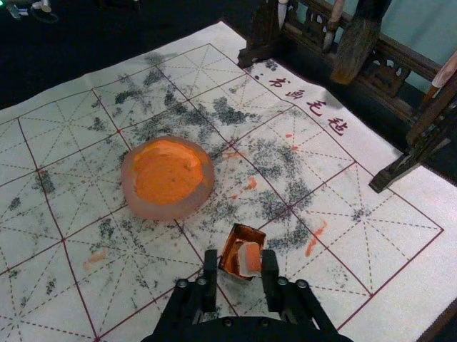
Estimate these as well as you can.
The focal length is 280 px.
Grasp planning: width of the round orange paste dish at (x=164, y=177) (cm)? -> 9.3 centimeters
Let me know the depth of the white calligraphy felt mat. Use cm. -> 30.2 centimeters
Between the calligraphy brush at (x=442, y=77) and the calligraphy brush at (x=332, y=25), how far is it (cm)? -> 12.1 centimeters
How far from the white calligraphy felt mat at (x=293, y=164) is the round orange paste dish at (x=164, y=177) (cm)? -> 13.6 centimeters
